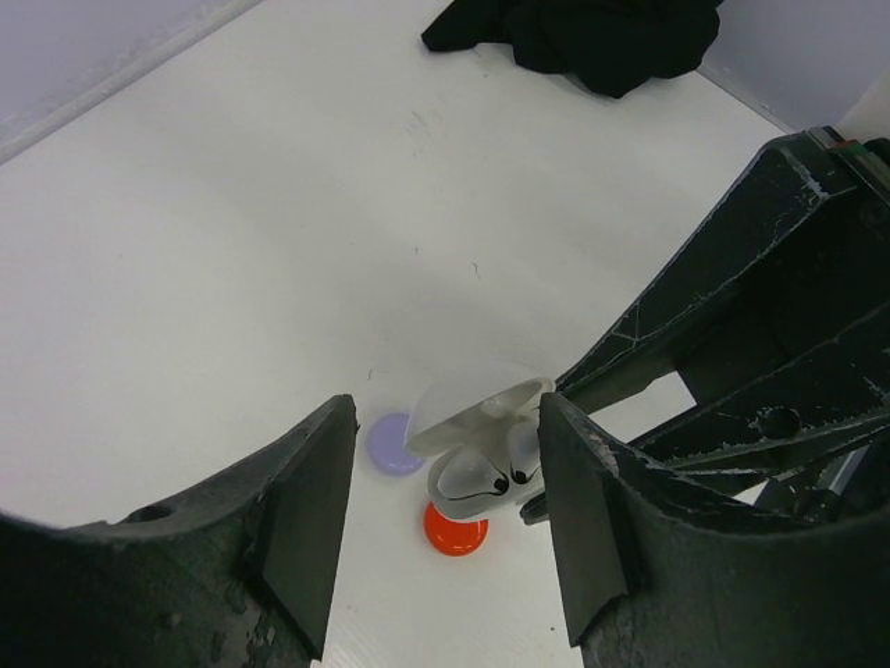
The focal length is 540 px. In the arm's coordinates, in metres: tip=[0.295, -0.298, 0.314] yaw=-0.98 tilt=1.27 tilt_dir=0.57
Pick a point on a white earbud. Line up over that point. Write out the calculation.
White earbud: at (467, 476)
Spot straight below the gripper: (444, 404)
Error right in the picture ≈ 0.007 m
Error up in the picture ≈ -0.018 m
Picture right, in the arm's axes = (cos(yaw), sin(yaw)) = (cos(-0.98), sin(-0.98)) = (0.557, -0.830)
Picture up, in the arm's axes = (-sin(yaw), cos(yaw)) = (0.830, 0.557)
Move = error right * picture right + error up * picture up = 0.007 * (0.557, -0.830) + (-0.018) * (0.830, 0.557) = (-0.011, -0.016) m
Goal = tip + move = (0.295, -0.298) + (-0.011, -0.016) = (0.284, -0.314) m
Distance to move = sqrt((-0.011)^2 + (-0.016)^2) = 0.019 m
Lined up already (within 0.02 m)? 0.019 < 0.02, so yes
